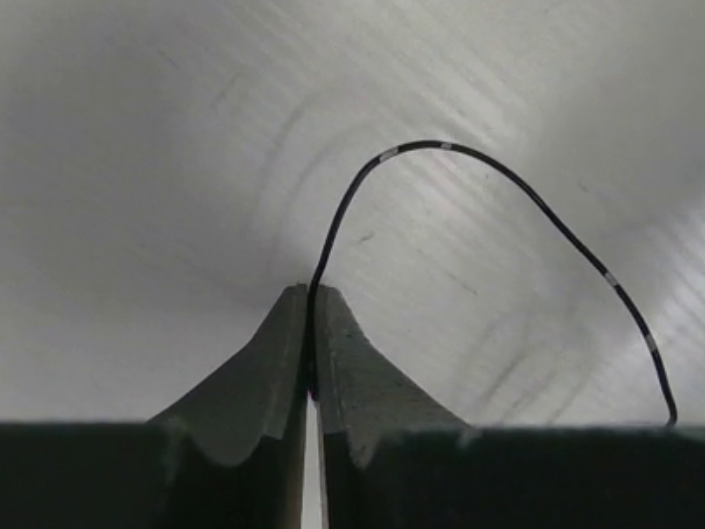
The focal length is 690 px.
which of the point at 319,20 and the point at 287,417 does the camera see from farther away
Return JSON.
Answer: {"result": "point at 319,20"}
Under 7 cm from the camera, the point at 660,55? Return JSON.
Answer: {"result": false}
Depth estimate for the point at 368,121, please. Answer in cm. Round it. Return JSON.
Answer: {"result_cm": 13}
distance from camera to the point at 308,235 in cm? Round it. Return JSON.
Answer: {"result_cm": 14}
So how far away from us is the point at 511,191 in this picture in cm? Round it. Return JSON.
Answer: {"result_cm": 14}
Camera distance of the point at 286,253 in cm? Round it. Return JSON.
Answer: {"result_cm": 14}
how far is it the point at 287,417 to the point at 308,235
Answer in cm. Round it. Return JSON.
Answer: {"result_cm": 7}
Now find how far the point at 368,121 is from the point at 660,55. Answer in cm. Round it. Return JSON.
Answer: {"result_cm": 6}
